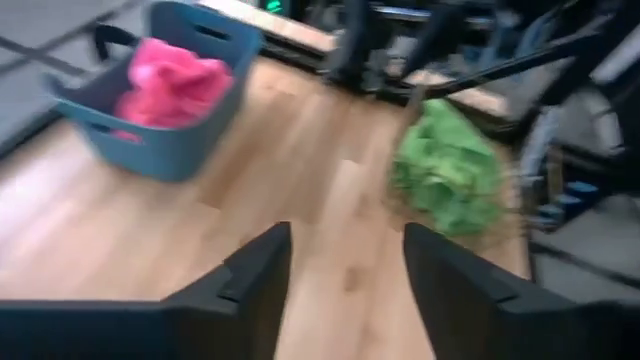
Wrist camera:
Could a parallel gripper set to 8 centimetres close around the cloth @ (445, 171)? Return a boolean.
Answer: false
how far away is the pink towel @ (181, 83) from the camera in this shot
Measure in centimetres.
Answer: 44.1 centimetres
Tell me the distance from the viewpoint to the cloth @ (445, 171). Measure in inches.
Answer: 18.5 inches
